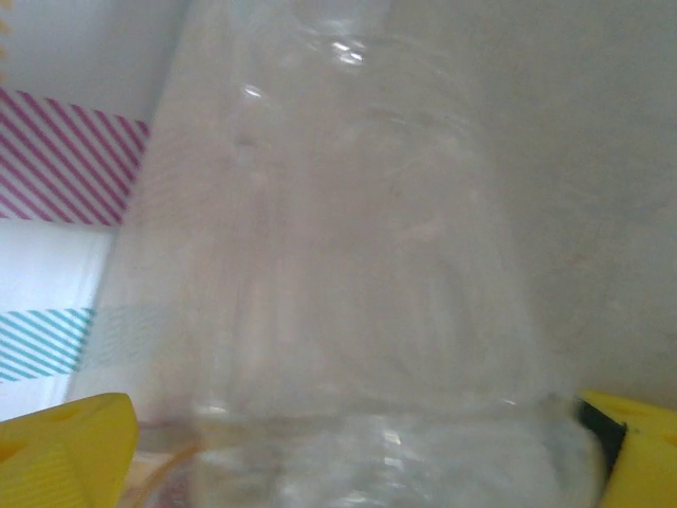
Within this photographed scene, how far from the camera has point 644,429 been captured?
70mm

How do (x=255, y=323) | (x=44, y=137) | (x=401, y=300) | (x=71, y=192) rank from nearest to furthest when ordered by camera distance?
(x=401, y=300), (x=255, y=323), (x=44, y=137), (x=71, y=192)

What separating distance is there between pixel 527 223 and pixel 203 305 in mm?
165

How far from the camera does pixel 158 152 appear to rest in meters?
0.26

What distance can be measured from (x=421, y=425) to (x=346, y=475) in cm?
3.8

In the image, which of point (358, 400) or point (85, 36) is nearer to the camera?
point (358, 400)

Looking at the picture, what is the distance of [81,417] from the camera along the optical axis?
0.08 metres

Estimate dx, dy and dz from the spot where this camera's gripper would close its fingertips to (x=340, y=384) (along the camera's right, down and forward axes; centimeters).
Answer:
(0.1, 1.0, 5.3)

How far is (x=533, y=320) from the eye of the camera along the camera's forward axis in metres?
0.10

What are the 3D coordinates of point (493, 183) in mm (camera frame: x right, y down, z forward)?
(42, -19, 109)

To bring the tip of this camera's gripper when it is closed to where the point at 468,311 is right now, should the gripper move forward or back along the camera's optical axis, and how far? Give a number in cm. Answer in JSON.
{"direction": "forward", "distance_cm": 2.1}

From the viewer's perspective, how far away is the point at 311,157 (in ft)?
0.52

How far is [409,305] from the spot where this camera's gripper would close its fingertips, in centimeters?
4.5

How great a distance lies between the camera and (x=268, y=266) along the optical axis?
177 mm

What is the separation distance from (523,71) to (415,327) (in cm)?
7.5

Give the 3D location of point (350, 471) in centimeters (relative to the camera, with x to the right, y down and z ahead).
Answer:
(0.6, 7.3, 14.1)

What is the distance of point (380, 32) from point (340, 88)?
0.075 ft

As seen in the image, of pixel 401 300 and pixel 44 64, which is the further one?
pixel 44 64

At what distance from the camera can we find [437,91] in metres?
0.12

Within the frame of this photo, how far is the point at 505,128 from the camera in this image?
107 mm

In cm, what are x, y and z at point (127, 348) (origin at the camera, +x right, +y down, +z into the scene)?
(-14.5, 6.5, 29.0)

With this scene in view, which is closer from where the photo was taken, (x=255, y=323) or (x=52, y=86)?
(x=255, y=323)

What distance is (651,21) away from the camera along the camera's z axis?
0.282 ft

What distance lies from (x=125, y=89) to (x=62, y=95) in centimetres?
3.4

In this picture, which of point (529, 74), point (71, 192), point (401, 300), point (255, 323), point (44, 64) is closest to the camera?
point (529, 74)

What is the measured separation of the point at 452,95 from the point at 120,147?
239 millimetres

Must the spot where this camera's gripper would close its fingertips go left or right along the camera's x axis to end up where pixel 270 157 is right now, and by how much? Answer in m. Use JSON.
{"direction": "left", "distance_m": 0.029}
